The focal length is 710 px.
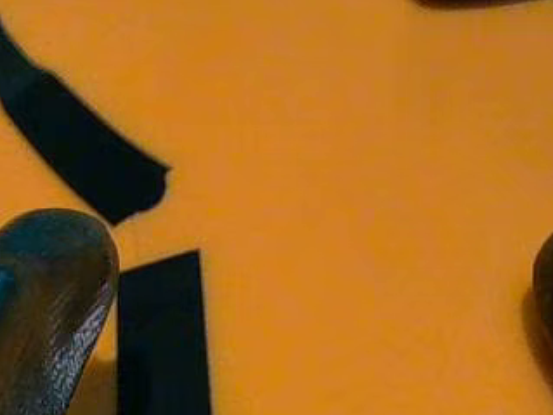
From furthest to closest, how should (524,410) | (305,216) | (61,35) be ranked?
(61,35), (305,216), (524,410)

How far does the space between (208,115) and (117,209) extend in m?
0.028

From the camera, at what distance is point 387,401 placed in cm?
10.2

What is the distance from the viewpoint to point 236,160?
0.137 m

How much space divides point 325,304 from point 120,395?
3.4cm

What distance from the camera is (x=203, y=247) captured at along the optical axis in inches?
4.95

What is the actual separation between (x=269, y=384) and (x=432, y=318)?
2.7cm

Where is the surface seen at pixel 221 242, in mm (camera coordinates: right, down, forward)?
(-10, 6, 126)

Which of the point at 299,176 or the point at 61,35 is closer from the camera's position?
the point at 299,176

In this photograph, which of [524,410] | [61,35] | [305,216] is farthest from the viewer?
[61,35]

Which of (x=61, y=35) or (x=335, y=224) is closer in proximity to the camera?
(x=335, y=224)

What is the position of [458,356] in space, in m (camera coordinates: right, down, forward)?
(0.027, 0.022, 0.104)

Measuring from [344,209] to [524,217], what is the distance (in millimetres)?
30

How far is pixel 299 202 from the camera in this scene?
0.127 metres

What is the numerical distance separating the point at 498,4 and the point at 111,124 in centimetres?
8.6

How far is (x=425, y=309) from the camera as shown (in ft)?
0.360

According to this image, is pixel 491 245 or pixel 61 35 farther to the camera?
pixel 61 35

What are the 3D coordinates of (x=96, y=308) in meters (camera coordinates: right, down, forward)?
(-0.024, 0.013, 0.095)

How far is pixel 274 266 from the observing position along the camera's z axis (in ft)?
0.394

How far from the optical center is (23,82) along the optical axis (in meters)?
0.167

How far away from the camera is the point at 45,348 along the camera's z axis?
0.258 ft

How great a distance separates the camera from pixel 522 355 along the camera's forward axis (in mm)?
103

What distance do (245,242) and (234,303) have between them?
0.012m
